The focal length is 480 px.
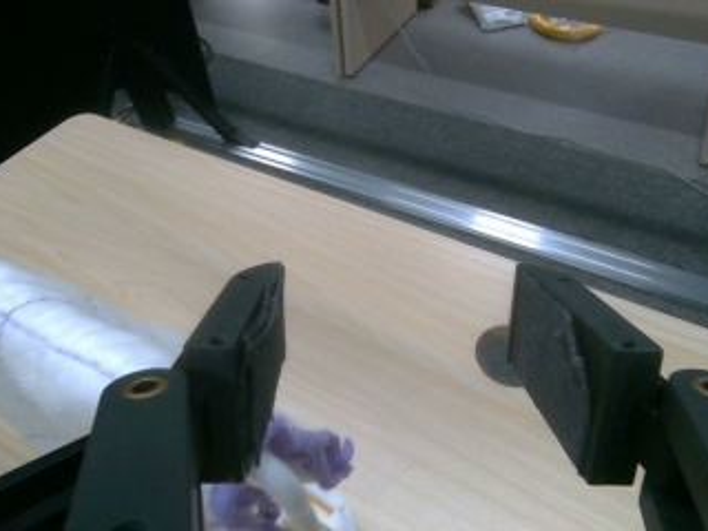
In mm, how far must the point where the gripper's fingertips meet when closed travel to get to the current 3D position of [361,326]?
256

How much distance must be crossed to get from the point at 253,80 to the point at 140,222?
4.745 ft

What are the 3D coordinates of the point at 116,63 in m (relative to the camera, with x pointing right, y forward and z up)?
(-0.681, 1.368, 0.581)

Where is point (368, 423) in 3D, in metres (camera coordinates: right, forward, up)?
(0.010, 0.319, -0.105)

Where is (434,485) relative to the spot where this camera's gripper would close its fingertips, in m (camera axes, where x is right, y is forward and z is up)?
(0.041, 0.181, -0.128)

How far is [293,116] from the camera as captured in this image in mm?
1597

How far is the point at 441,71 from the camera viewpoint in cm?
169.4

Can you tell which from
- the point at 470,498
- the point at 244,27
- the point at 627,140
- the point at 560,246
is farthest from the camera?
the point at 244,27

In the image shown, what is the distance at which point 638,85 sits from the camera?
1587mm

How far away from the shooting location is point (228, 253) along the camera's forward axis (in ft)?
1.370

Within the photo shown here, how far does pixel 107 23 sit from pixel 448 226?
42.15 inches

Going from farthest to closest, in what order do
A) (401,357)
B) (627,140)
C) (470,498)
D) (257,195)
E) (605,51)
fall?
(605,51)
(627,140)
(257,195)
(401,357)
(470,498)

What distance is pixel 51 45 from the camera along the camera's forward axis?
118.3 centimetres

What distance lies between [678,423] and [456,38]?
6.571 feet

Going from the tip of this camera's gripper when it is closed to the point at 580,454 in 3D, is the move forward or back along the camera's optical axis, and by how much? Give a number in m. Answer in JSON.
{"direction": "back", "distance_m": 0.037}

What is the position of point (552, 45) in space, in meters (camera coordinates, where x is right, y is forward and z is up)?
(0.730, 1.763, 0.812)

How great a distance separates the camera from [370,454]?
1.006 feet

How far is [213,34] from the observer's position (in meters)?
1.960

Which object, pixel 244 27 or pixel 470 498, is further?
pixel 244 27

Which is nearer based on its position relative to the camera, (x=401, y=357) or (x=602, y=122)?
(x=401, y=357)

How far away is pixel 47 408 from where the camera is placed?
0.140 metres

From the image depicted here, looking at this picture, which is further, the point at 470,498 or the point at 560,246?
the point at 560,246

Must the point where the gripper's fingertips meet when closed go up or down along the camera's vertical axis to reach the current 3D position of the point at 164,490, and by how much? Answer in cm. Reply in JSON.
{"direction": "down", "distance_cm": 1.7}

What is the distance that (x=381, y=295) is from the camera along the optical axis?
0.382m

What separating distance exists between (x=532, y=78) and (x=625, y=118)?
1.096 feet

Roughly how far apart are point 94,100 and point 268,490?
5.041 ft

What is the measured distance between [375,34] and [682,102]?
3.410 feet
